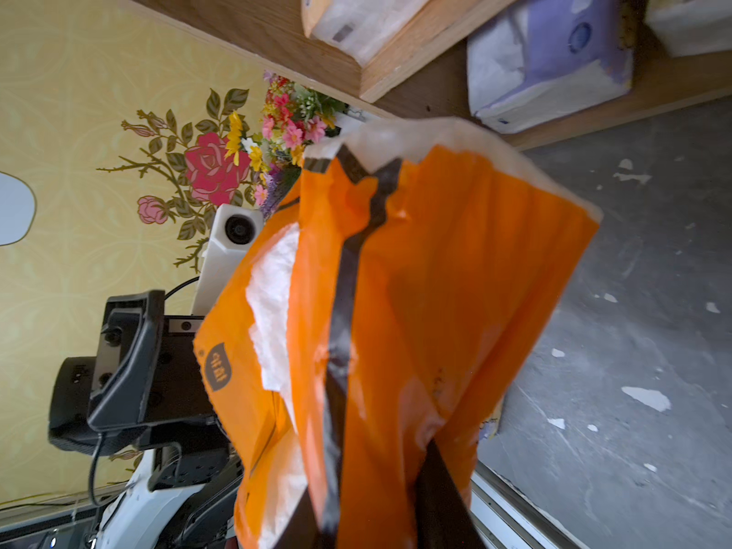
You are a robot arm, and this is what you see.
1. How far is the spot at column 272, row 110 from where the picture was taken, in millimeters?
Approximately 421 mm
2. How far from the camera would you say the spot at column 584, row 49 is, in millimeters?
Approximately 190 mm
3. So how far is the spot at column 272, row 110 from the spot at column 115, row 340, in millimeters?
Approximately 347 mm
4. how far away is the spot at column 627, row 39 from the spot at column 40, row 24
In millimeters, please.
Approximately 706 mm
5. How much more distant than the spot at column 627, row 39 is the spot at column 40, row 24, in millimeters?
Approximately 258 mm
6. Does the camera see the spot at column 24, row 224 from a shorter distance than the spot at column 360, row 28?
Nope
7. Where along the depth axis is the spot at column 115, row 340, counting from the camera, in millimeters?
Approximately 170 mm
